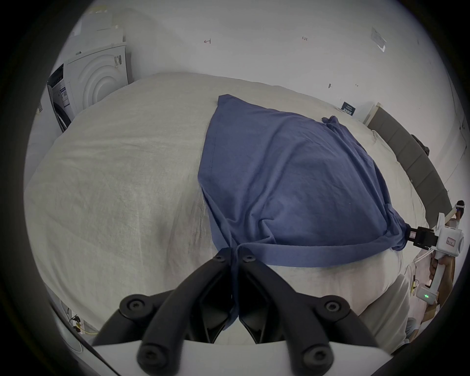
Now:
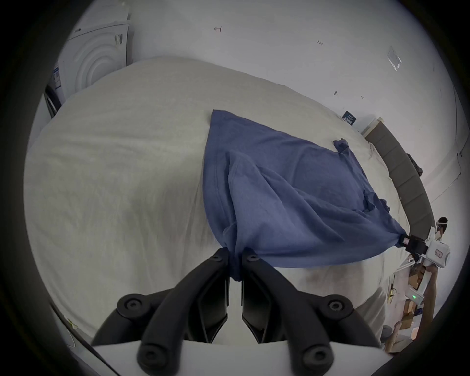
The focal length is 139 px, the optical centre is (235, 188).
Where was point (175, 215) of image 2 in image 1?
[171, 191]
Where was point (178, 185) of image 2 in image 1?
[175, 168]
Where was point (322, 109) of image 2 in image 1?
[319, 103]
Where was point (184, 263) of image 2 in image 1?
[176, 233]
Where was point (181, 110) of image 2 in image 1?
[179, 112]
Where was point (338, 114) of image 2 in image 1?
[336, 106]
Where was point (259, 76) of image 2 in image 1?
[254, 80]
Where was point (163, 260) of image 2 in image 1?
[157, 230]
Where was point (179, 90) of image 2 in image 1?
[177, 98]
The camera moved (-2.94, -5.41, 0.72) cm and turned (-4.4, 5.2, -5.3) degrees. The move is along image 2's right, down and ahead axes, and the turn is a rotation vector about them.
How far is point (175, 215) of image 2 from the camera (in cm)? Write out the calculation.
Match in image 1: (171, 191)
Lens distortion: small
With the camera's turn undone = (171, 191) rotated by (4.4, -5.2, 5.3) degrees = (155, 173)
Disparity in y = 173 - 215 = -42 px
Pixels from centre = 173 - 188 = -15 px
Depth = (focal length · move down - pixels from centre · move ahead) / disparity = (139 · (-5.41) - (-15) · 0.72) / (-42) = (-751.99 - (-10.8)) / (-42) = -741.19 / (-42) = 17.6 cm
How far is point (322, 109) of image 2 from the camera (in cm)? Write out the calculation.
Match in image 1: (319, 103)
Lens distortion: too large to triangulate
Depth by eye ≈ 75.2 cm
